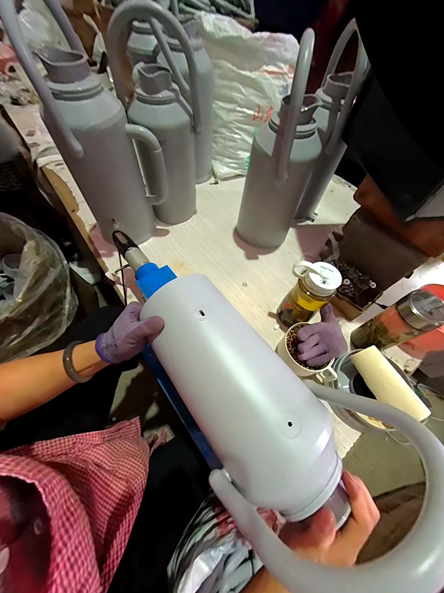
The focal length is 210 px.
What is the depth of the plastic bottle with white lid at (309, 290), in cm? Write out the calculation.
Endpoints: (311, 262), (286, 328)
True size ≈ 16.4 cm
Size in pixels = √((311 - 286)² + (328 - 262)²) = 71 px
Distance = focal length × true size / size in pixels = 210 × 16.4 / 71 = 48.5 cm
